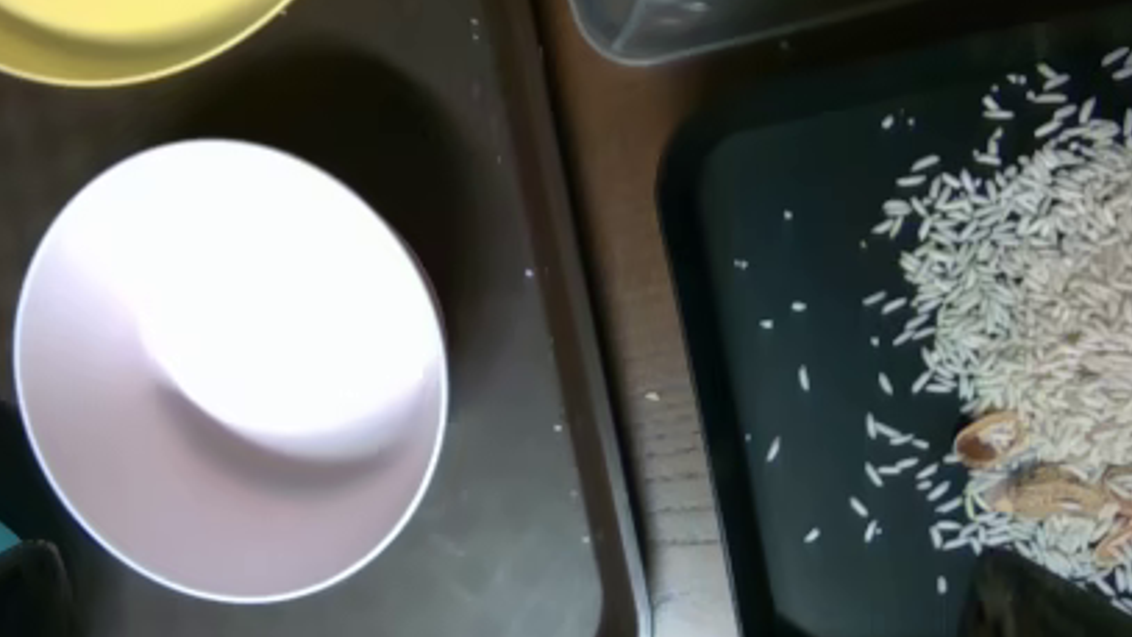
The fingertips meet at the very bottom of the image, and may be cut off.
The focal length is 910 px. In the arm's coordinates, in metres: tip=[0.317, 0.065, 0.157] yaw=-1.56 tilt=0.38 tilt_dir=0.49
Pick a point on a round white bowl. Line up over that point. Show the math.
Round white bowl: at (229, 343)
Where the gripper would land: (614, 366)
Error right in the image ≈ -0.116 m
Error up in the image ≈ 0.004 m
Image right, in the arm's axes = (cos(yaw), sin(yaw)) = (cos(-1.56), sin(-1.56)) = (0.011, -1.000)
Image up, in the arm's axes = (-sin(yaw), cos(yaw)) = (1.000, 0.011)
Move = error right × image right + error up × image up = -0.116 × (0.011, -1.000) + 0.004 × (1.000, 0.011) = (0.003, 0.116) m
Goal = tip + move = (0.317, 0.065) + (0.003, 0.116) = (0.320, 0.181) m
Distance to move = √(0.003² + 0.116²) = 0.116 m
Lined up to begin with (within 0.02 m)? 0.116 ≥ 0.02, so no
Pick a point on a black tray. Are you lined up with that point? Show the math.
Black tray: at (849, 618)
Where the gripper would land: (614, 366)
Error right in the image ≈ 0.067 m
Error up in the image ≈ -0.070 m
Image right, in the arm's axes = (cos(yaw), sin(yaw)) = (cos(-1.56), sin(-1.56)) = (0.011, -1.000)
Image up, in the arm's axes = (-sin(yaw), cos(yaw)) = (1.000, 0.011)
Move = error right × image right + error up × image up = 0.067 × (0.011, -1.000) + (-0.070) × (1.000, 0.011) = (-0.069, -0.068) m
Goal = tip + move = (0.317, 0.065) + (-0.069, -0.068) = (0.248, -0.003) m
Distance to move = √((-0.069)² + (-0.068)²) = 0.097 m
Lined up (within 0.02 m)? 0.097 ≥ 0.02, so no
